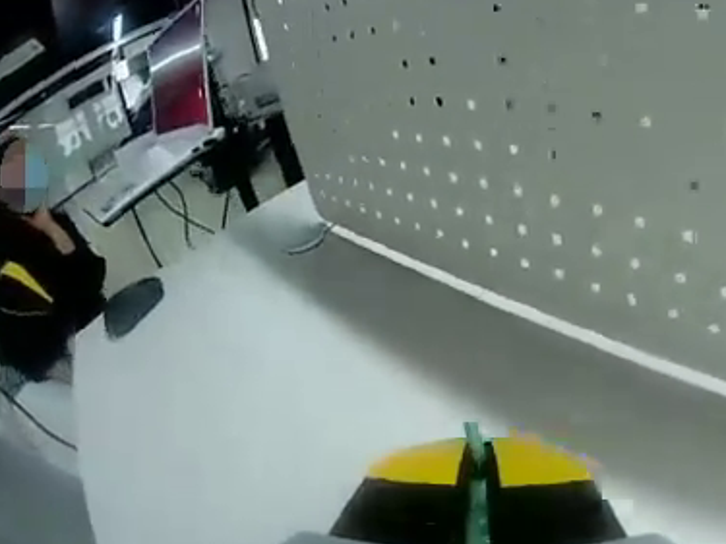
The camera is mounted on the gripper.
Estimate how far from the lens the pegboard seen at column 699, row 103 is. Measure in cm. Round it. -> 11 centimeters.
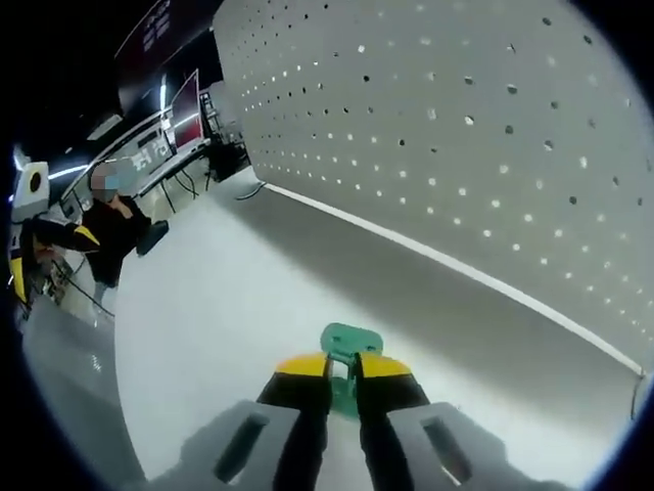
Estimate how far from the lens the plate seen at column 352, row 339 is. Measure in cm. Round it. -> 14 centimeters.
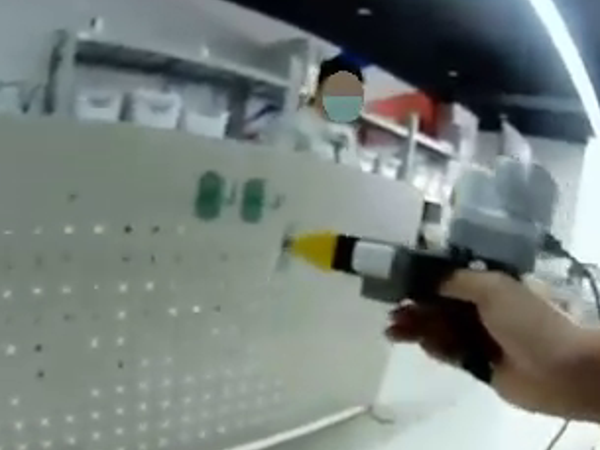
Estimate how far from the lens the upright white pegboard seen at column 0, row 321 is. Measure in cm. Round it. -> 27 centimeters.
